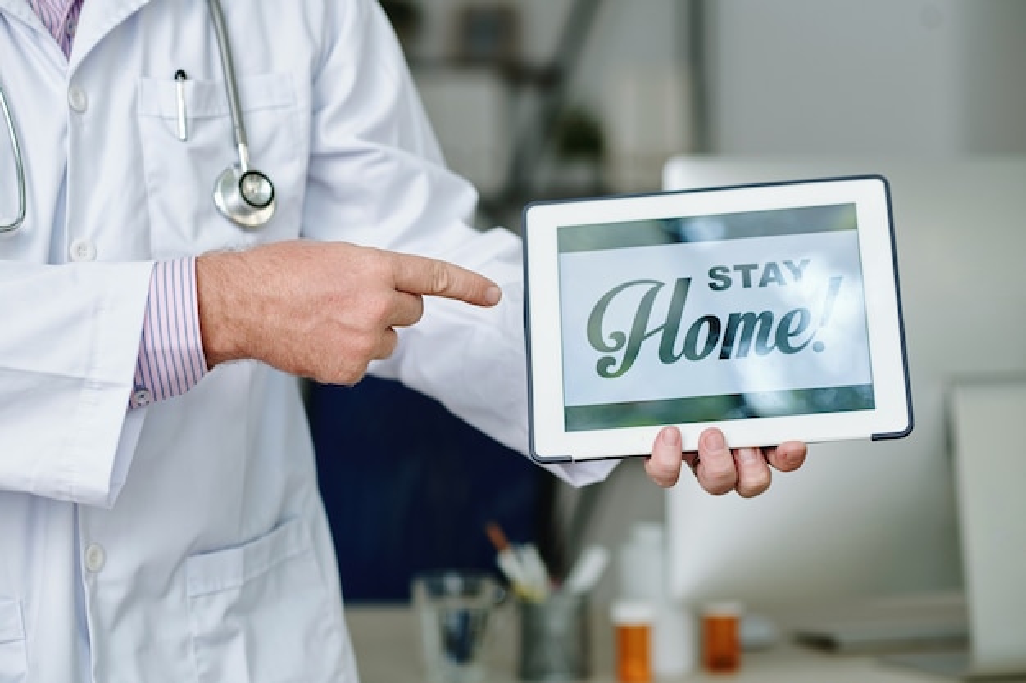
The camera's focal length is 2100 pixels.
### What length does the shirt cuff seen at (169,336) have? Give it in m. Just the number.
0.09

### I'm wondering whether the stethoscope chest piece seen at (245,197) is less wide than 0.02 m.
No.

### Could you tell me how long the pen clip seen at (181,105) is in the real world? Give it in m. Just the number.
0.05

